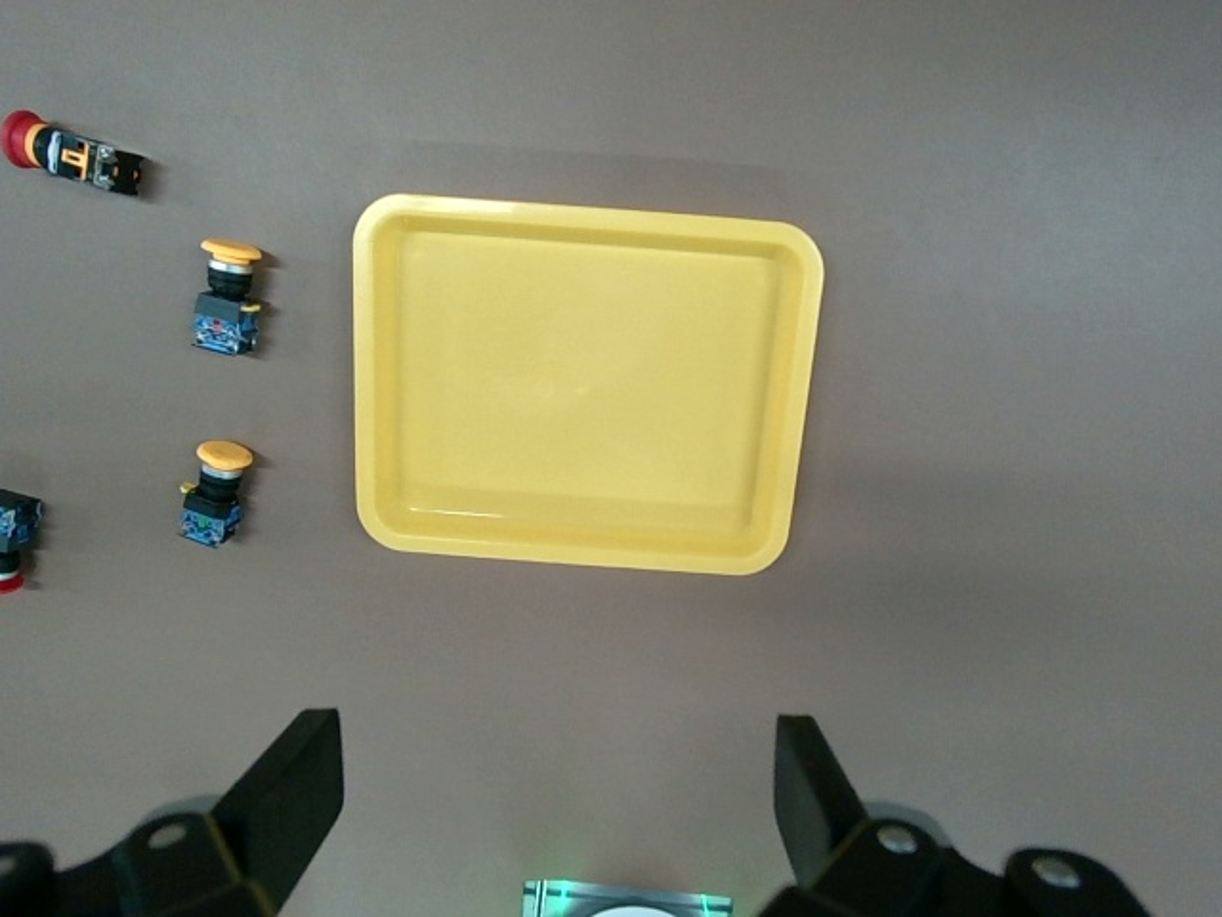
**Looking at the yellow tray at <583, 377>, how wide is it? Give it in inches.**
13.0 inches.

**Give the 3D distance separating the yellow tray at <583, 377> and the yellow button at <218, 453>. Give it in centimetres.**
28.5 centimetres.

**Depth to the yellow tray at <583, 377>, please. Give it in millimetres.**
567 millimetres.

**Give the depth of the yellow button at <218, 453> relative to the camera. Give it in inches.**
22.1 inches.

